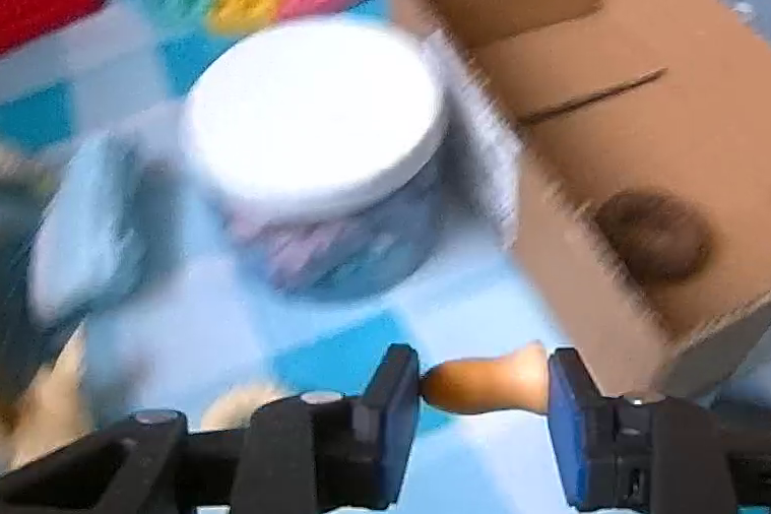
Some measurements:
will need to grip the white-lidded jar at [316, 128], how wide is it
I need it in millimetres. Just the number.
90

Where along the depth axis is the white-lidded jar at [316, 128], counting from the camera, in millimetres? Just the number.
269

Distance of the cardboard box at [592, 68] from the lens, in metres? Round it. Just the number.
0.40

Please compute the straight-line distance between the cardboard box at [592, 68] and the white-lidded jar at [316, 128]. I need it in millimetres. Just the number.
178

